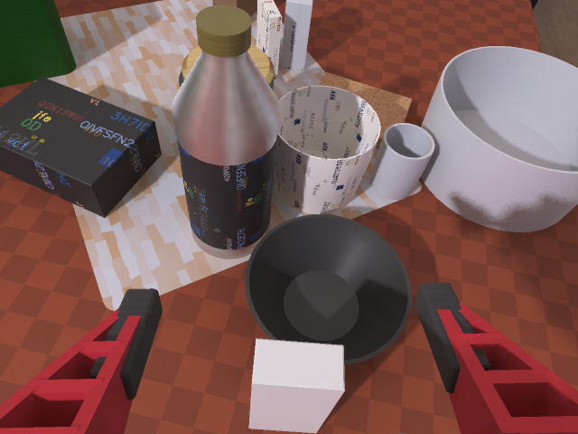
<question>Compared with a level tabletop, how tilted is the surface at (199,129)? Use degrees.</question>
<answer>61</answer>
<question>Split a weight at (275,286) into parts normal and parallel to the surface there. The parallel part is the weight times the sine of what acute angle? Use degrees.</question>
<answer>52</answer>
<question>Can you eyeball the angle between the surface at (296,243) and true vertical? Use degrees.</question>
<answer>37</answer>
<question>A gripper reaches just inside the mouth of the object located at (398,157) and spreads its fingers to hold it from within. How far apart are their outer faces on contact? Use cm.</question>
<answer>4</answer>
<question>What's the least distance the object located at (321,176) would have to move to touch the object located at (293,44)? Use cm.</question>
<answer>13</answer>
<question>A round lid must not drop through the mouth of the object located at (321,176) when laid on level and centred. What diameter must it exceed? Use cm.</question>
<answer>9</answer>
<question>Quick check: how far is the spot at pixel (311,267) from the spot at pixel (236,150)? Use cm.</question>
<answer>14</answer>
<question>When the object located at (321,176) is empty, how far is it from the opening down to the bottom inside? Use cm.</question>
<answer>8</answer>
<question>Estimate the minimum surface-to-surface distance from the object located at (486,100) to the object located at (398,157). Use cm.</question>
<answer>1</answer>
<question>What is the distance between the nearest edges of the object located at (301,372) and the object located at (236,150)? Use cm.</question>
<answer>11</answer>
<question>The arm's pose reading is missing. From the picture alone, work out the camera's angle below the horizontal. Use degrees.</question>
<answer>54</answer>
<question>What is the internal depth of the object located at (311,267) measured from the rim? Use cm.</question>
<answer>4</answer>
